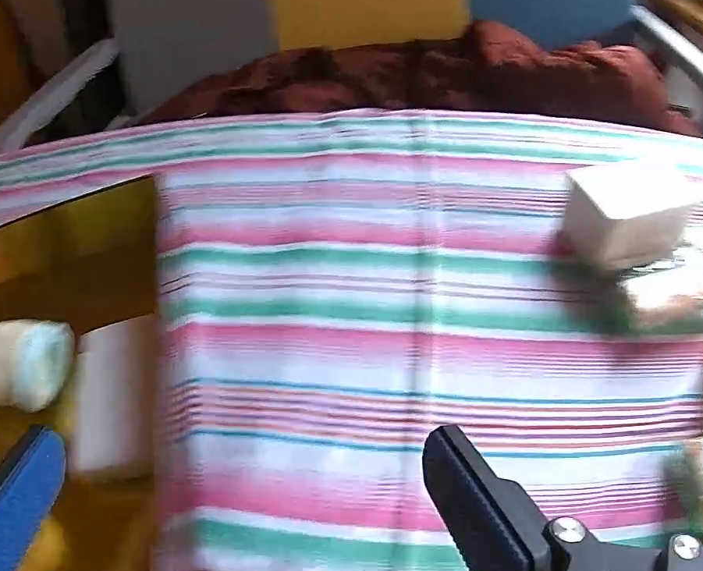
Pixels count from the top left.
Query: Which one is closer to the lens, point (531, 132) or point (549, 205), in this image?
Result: Should be point (549, 205).
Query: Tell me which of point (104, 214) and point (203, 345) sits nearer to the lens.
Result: Pretty sure it's point (203, 345).
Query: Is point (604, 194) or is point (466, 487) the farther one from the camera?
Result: point (604, 194)
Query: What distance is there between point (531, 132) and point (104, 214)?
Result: It comes to 0.380 m.
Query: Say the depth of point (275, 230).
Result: It's roughly 0.340 m from the lens.
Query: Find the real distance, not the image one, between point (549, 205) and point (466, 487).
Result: About 0.302 m.
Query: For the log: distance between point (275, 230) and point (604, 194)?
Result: Looks like 0.230 m.
